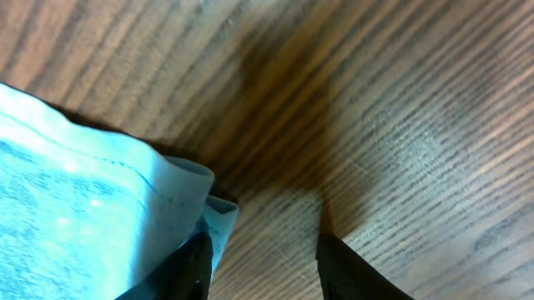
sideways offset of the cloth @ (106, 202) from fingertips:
5.6 centimetres to the left
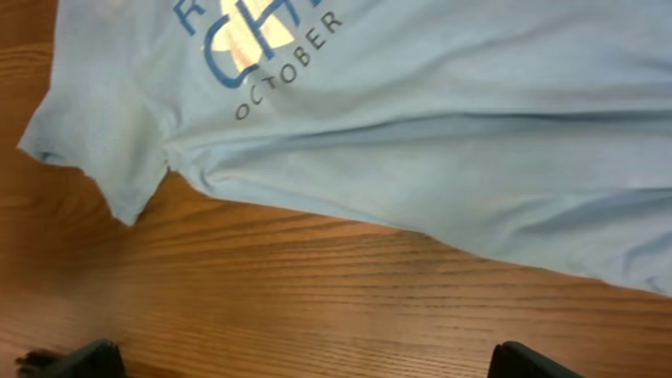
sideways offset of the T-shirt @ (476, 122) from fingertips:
11.5 centimetres to the right
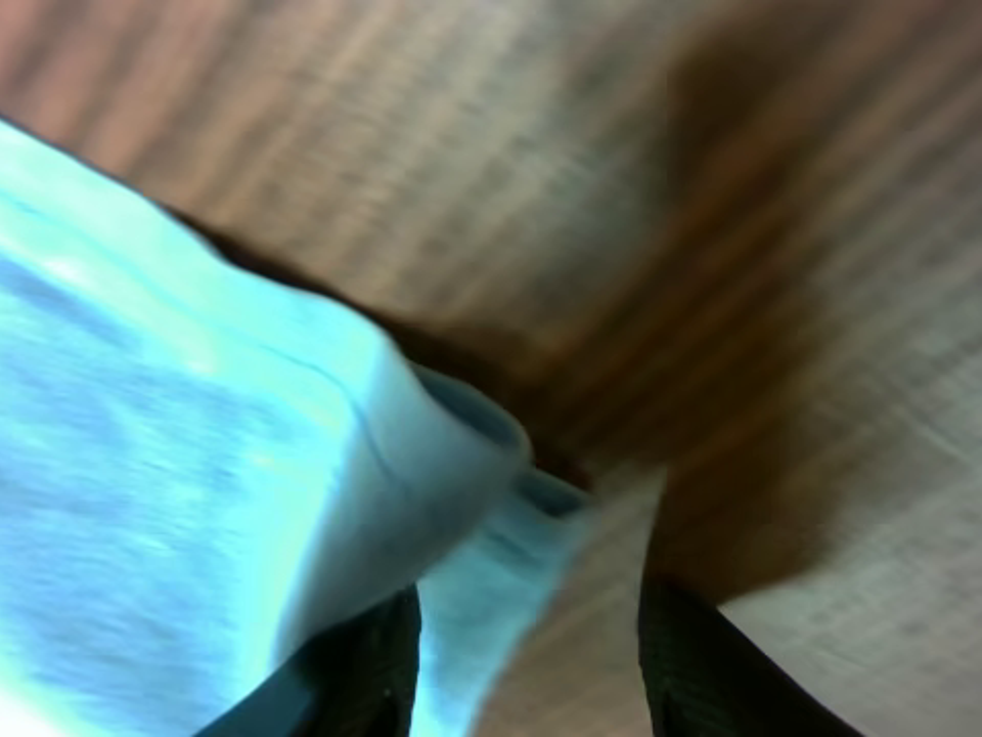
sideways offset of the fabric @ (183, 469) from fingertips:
5.0 centimetres to the left
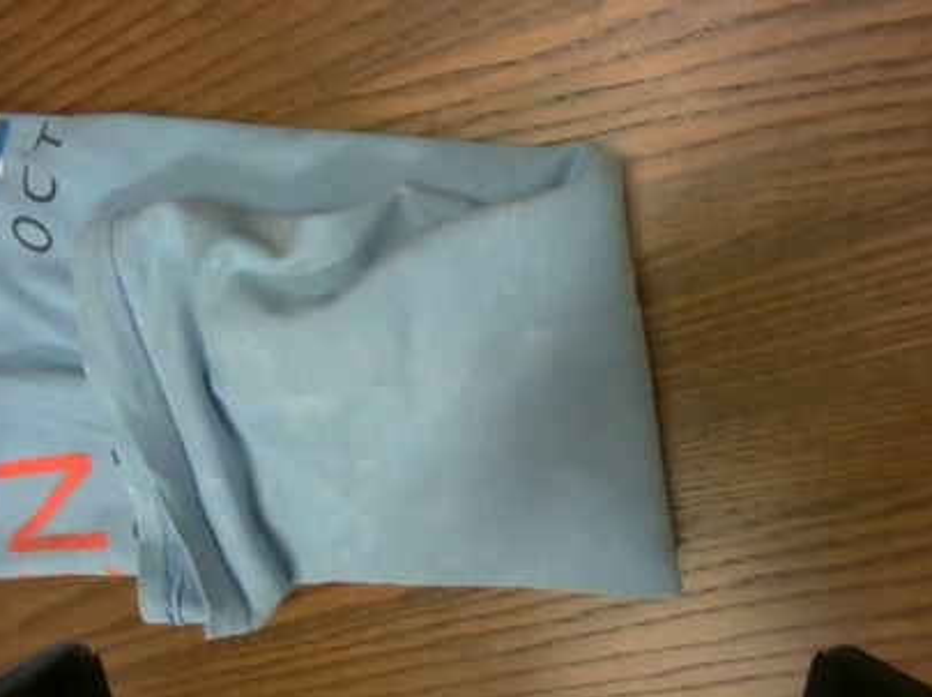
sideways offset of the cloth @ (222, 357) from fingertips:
7.7 centimetres to the left
